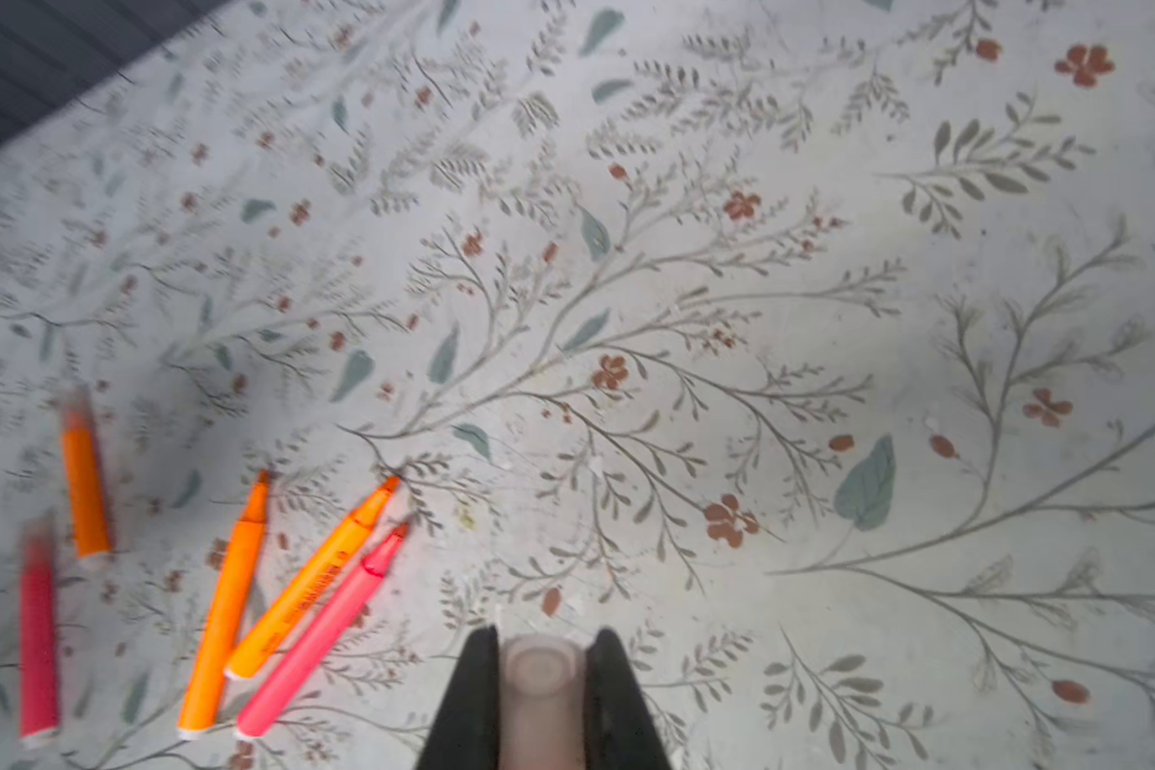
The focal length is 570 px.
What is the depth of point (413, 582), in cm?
26.4
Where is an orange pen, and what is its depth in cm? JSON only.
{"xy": [203, 698], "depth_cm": 27.9}
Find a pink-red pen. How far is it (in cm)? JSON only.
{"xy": [360, 586], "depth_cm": 26.1}
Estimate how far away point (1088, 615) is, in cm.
16.9
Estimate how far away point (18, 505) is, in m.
0.411
